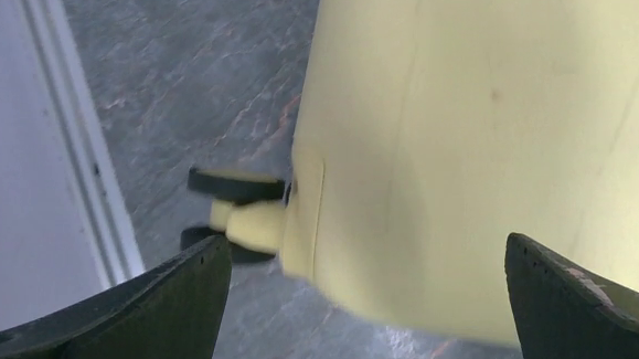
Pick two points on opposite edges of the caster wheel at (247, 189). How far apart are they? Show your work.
True size ≈ 5.4 cm
Edge pixels: (188, 183), (284, 193)
Size in the image = √((284 − 188)² + (193 − 183)²) = 97 px
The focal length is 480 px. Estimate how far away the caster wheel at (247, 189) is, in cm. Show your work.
Distance from the camera = focal length × true size / size in the image = 480 × 5.4 / 97 = 26.7 cm
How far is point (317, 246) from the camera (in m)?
0.234
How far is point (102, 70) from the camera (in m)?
0.461
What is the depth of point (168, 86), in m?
0.455
